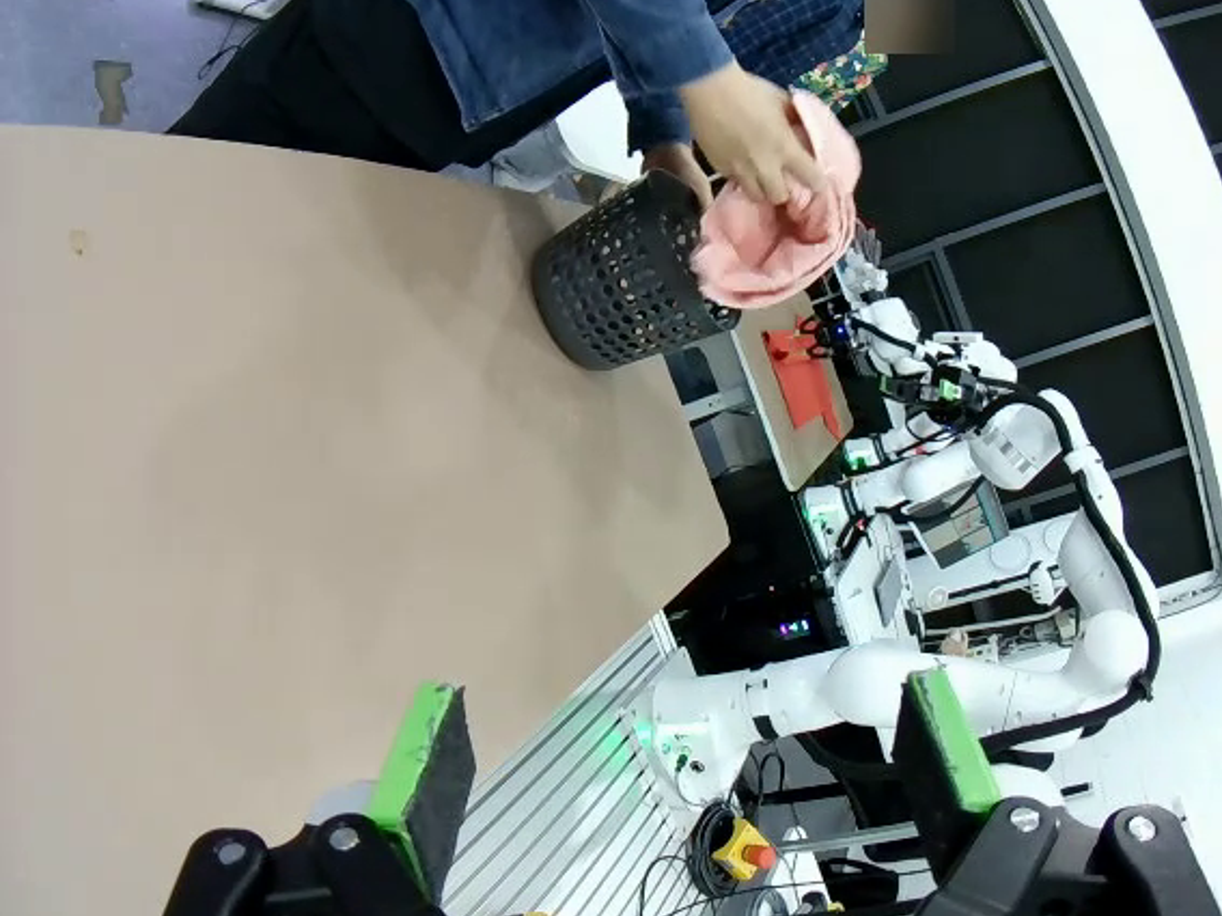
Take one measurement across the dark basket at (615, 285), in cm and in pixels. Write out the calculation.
Physical size ≈ 19.5 cm
Opposite edges: (599, 207), (655, 354)
Apparent size = √((655 - 599)² + (354 - 207)²) = 157 px
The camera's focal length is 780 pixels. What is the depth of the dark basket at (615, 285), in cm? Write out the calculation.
Distance from the camera = focal length × physical size / apparent size = 780 × 19.5 / 157 = 96.9 cm
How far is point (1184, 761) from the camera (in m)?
2.57
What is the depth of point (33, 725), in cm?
30.8
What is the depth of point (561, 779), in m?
0.94
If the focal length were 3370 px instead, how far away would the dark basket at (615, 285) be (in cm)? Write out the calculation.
Distance from the camera = focal length × physical size / apparent size = 3370 × 19.5 / 157 = 418.6 cm
